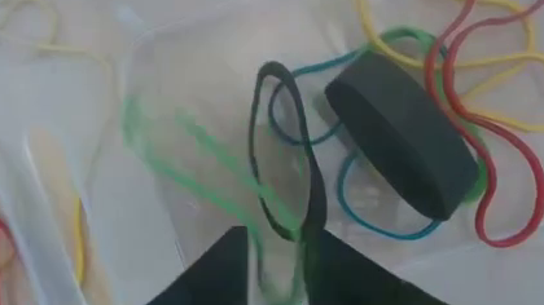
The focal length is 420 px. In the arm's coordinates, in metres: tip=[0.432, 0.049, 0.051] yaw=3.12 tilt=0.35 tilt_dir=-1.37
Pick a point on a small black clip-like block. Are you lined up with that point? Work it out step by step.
Small black clip-like block: at (399, 128)
Going straight down, the gripper lands at: (273, 226)
Error right in the picture ≈ 0.038 m
Error up in the picture ≈ 0.034 m
Picture right, in the arm's axes = (cos(yaw), sin(yaw)) = (cos(3.12), sin(3.12)) = (-1.000, 0.022)
Picture up, in the arm's axes = (-sin(yaw), cos(yaw)) = (-0.022, -1.000)
Move = error right × picture right + error up × picture up = 0.038 × (-1.000, 0.022) + 0.034 × (-0.022, -1.000) = (-0.039, -0.033) m
Goal = tip + move = (0.432, 0.049) + (-0.039, -0.033) = (0.393, 0.016) m
Distance to move = √((-0.039)² + (-0.033)²) = 0.051 m
Lined up (within 0.02 m)? 0.051 ≥ 0.02, so no
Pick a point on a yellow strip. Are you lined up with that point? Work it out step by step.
Yellow strip: at (529, 54)
Going straight down, the gripper lands at: (273, 226)
Error right in the picture ≈ 0.093 m
Error up in the picture ≈ 0.064 m
Picture right, in the arm's axes = (cos(yaw), sin(yaw)) = (cos(3.12), sin(3.12)) = (-1.000, 0.022)
Picture up, in the arm's axes = (-sin(yaw), cos(yaw)) = (-0.022, -1.000)
Move = error right × picture right + error up × picture up = 0.093 × (-1.000, 0.022) + 0.064 × (-0.022, -1.000) = (-0.094, -0.062) m
Goal = tip + move = (0.432, 0.049) + (-0.094, -0.062) = (0.338, -0.013) m
Distance to move = √((-0.094)² + (-0.062)²) = 0.113 m
Lined up (within 0.02 m)? 0.113 ≥ 0.02, so no
